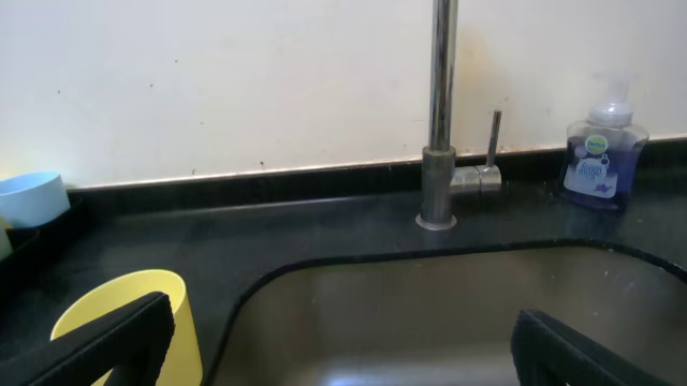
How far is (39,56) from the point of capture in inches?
16.77

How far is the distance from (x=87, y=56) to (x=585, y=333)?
2.177ft

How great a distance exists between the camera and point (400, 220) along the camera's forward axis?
43.6 centimetres

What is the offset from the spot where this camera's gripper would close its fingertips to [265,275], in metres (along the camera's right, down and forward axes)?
(-0.080, 0.047, 0.269)

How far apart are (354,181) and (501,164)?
0.21 meters

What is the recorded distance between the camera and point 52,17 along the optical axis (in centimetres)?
40.9

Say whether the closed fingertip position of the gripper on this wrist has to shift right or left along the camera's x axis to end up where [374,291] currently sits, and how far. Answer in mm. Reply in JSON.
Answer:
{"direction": "right", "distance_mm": 36}

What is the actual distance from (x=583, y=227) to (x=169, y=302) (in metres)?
0.43

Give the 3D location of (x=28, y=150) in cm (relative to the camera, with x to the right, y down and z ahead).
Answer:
(-42.7, -6.3, 47.6)

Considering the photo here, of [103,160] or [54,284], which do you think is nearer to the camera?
[54,284]

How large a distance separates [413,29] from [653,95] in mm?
342

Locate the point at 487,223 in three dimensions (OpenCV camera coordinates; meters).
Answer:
(0.173, 0.032, 0.415)

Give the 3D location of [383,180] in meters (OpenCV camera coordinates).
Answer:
(0.058, -0.022, 0.489)

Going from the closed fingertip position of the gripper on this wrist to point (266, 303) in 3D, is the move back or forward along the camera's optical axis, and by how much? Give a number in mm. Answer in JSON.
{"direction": "forward", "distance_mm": 262}

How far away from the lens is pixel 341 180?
1.602 ft

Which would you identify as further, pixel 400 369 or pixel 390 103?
pixel 390 103

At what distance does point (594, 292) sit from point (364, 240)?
0.25 metres

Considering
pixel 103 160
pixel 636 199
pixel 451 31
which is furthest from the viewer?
pixel 103 160

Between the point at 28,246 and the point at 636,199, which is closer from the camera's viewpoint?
the point at 28,246

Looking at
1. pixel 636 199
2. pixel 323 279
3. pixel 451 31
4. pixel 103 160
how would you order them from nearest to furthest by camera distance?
pixel 451 31 → pixel 323 279 → pixel 636 199 → pixel 103 160

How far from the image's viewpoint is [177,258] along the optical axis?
1.343ft

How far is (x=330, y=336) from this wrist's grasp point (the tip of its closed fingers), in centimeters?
34.2

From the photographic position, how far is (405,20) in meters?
0.42

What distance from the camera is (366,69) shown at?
17.44 inches

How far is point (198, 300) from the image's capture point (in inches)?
13.54

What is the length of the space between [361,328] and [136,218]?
13.82 inches

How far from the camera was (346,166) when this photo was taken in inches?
19.19
